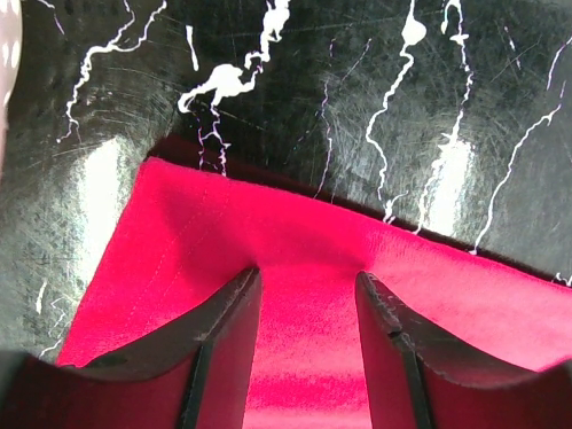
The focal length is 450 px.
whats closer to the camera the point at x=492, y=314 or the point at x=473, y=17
the point at x=473, y=17
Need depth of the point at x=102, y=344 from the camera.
around 14.8 cm
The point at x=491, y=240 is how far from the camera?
around 16.3 cm
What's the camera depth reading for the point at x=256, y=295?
around 13.8 cm
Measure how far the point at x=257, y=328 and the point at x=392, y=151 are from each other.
around 7.3 cm
